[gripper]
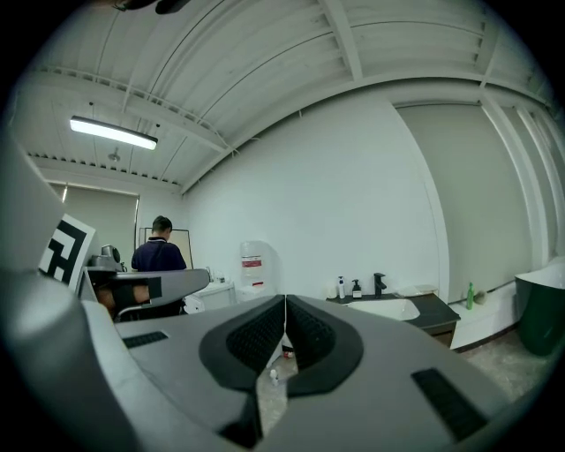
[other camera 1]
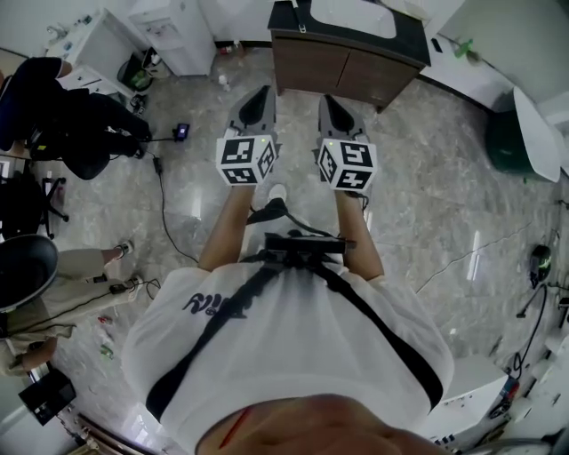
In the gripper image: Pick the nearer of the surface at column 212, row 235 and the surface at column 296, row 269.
surface at column 296, row 269

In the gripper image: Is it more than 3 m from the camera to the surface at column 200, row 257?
no

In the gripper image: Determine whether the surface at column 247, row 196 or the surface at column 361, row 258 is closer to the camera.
surface at column 361, row 258

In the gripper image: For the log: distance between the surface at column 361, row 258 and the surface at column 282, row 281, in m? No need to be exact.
0.8

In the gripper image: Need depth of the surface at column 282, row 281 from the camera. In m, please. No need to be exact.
1.3

